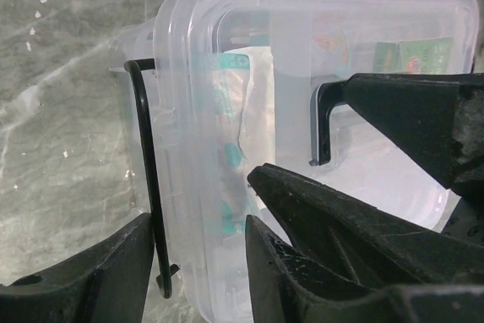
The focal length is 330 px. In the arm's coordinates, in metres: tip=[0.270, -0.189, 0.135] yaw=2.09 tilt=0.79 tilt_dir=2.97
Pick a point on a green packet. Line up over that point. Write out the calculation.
Green packet: pixel (426, 57)
Spot straight below the gripper: (215, 223)
Offset right in the image ≈ 0.148 m
Offset up in the image ≈ 0.076 m
Image right, in the arm's axes = (cos(yaw), sin(yaw)) = (cos(2.09), sin(2.09)) = (-0.496, 0.868)
Image up, in the arm's axes = (-sin(yaw), cos(yaw)) = (-0.868, -0.496)
Move = offset right · image right + offset up · image up = 0.148 · (-0.496, 0.868) + 0.076 · (-0.868, -0.496) = (-0.139, 0.091) m
Target = tip + move = (0.270, -0.189) + (-0.139, 0.091) = (0.131, -0.098) m
Distance to move = √((-0.139)² + 0.091²) = 0.166 m
Lined up to begin with (within 0.02 m)? 0.166 ≥ 0.02, so no
